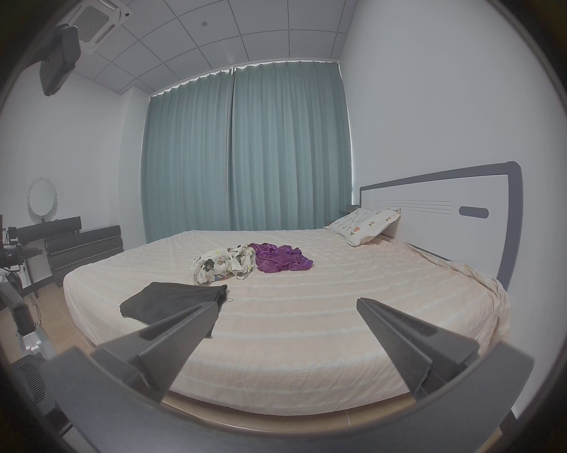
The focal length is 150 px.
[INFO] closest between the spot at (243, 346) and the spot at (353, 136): the spot at (243, 346)
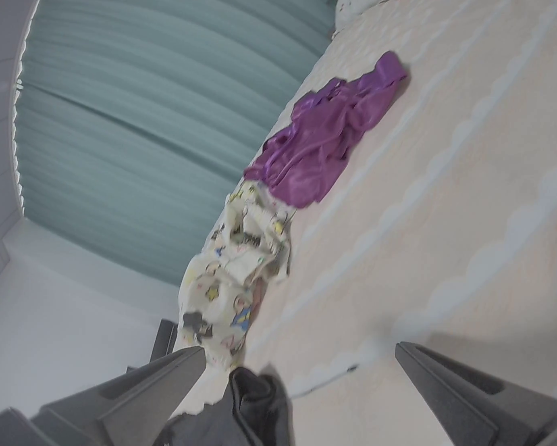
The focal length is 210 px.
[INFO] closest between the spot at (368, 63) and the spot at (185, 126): the spot at (368, 63)
